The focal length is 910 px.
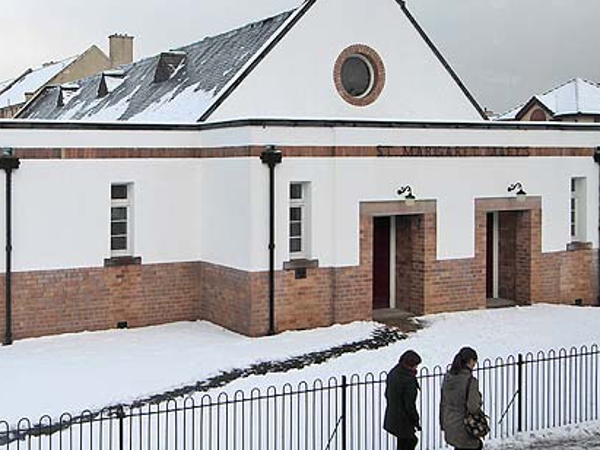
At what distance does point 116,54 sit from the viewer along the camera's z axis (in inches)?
2095

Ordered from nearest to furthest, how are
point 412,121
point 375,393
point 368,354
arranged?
point 375,393, point 368,354, point 412,121

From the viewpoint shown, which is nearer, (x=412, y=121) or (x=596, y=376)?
(x=596, y=376)

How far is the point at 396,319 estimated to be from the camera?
71.0 ft

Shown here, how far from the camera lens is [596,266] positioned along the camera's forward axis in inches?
986

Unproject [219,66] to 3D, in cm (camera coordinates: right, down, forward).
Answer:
(-223, -439, 2511)

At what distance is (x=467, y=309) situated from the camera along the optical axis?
2270 centimetres

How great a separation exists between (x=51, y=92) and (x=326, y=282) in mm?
26665

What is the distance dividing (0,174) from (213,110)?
18.3 feet

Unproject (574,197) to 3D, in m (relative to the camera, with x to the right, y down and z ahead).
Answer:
(7.47, -0.74, 25.25)

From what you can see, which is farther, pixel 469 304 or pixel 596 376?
pixel 469 304

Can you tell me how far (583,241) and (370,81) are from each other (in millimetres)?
7210

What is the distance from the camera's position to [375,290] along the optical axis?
22981 mm

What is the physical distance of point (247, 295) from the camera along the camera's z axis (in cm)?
1996

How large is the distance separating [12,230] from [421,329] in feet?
30.4

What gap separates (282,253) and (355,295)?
212 cm

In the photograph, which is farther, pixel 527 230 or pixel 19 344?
pixel 527 230

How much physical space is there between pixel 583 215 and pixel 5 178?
15164mm

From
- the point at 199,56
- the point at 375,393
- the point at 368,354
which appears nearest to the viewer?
the point at 375,393

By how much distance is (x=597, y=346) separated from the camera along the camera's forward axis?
18656 millimetres

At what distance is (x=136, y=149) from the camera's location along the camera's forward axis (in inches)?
827

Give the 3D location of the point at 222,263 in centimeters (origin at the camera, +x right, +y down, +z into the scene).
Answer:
(-180, 90, 2104)

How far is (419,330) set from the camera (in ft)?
66.7
